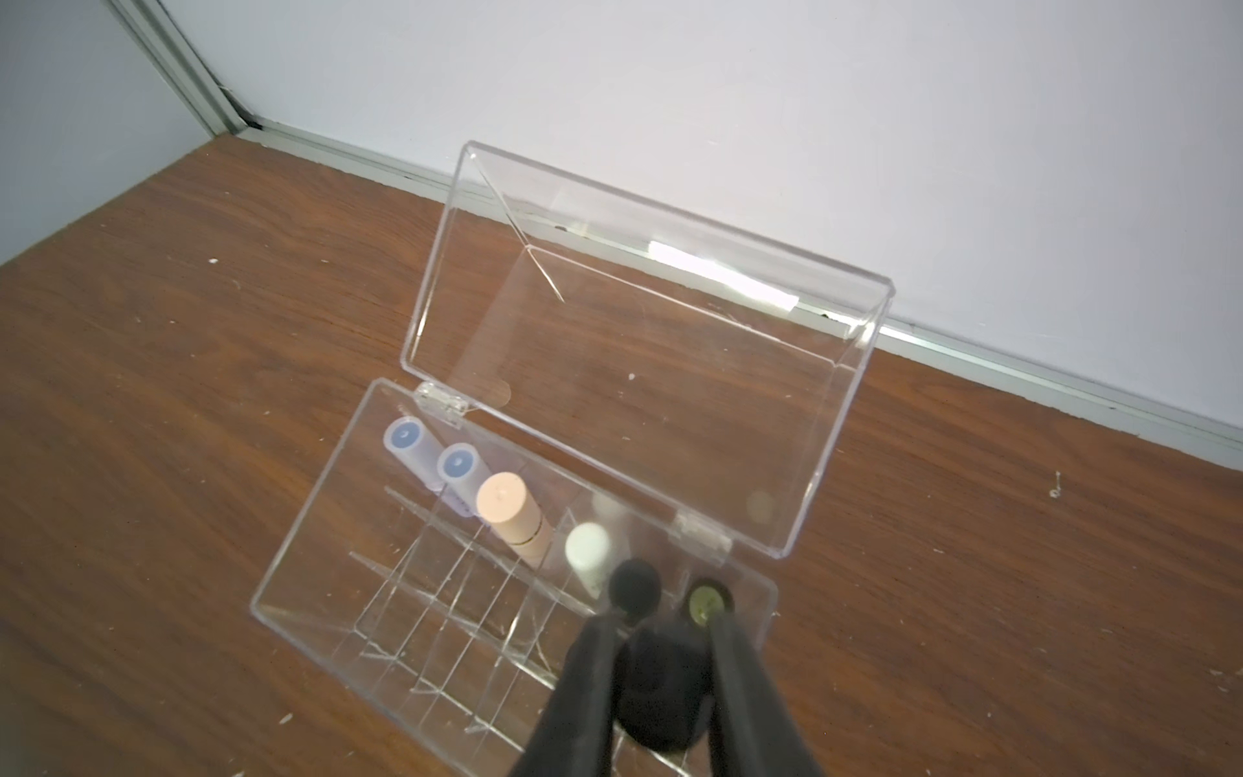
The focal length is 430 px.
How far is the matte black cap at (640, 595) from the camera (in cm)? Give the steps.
Real size ≈ 2.1 cm
Edges: (614, 569), (655, 610)
Size in pixels = √((655 − 614)² + (610 − 569)²) = 58 px
Depth = focal length × real size / size in pixels = 430 × 2.1 / 58 = 15.6 cm
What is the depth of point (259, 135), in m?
0.486
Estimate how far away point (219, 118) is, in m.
0.474
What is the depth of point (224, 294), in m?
0.360
